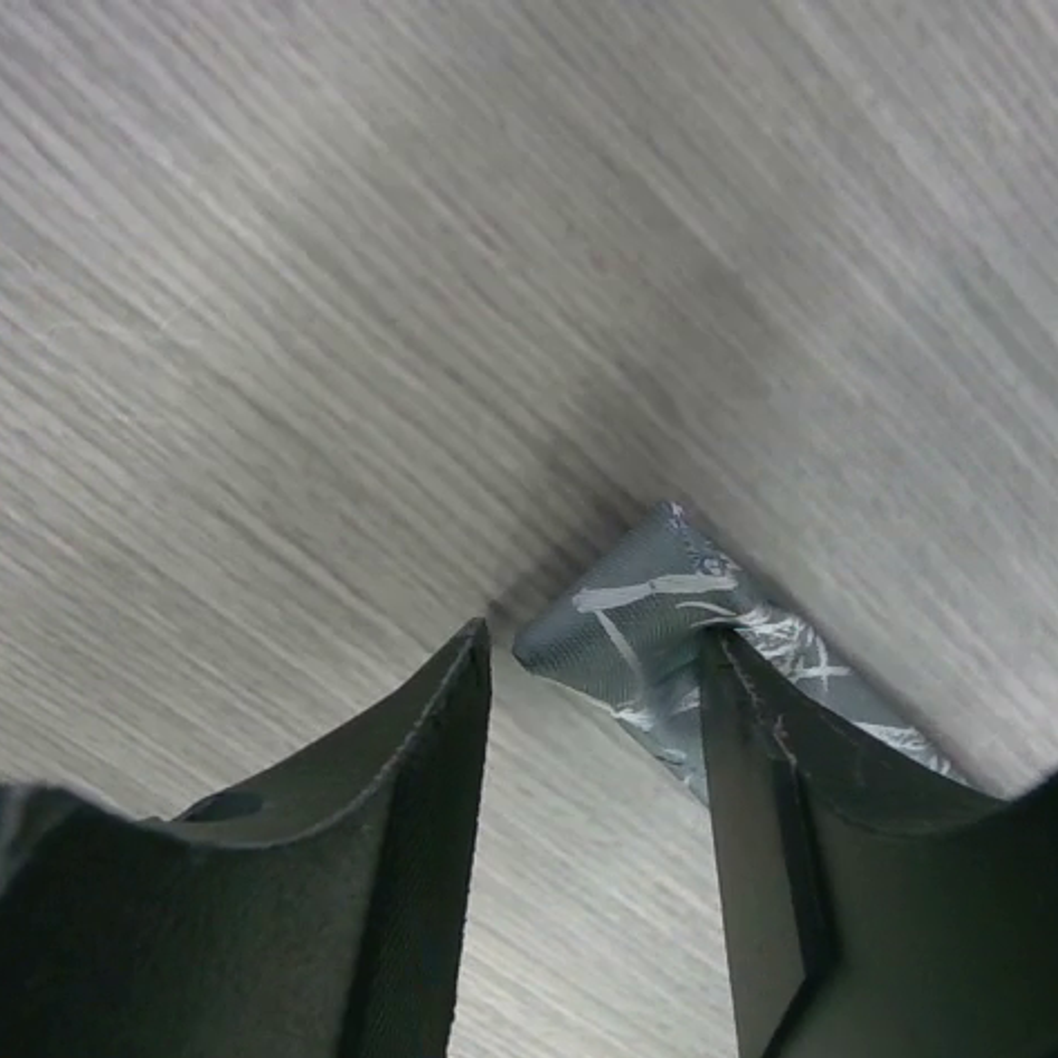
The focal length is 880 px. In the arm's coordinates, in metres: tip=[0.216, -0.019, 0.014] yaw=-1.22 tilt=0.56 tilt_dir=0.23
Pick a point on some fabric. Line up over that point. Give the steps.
Fabric: at (616, 638)
Going straight down, the gripper lands at: (602, 649)
Error right in the image ≈ 0.002 m
Error up in the image ≈ 0.005 m
Image right, in the arm's axes = (cos(yaw), sin(yaw)) = (cos(-1.22), sin(-1.22)) = (0.344, -0.939)
Image up, in the arm's axes = (-sin(yaw), cos(yaw)) = (0.939, 0.344)
Move = error right × image right + error up × image up = 0.002 × (0.344, -0.939) + 0.005 × (0.939, 0.344) = (0.005, 0.000) m
New position = tip + move = (0.216, -0.019) + (0.005, 0.000) = (0.221, -0.019) m
Distance to move = √(0.005² + 0.000²) = 0.005 m
Lined up to begin with (within 0.02 m)? 0.005 < 0.02, so yes
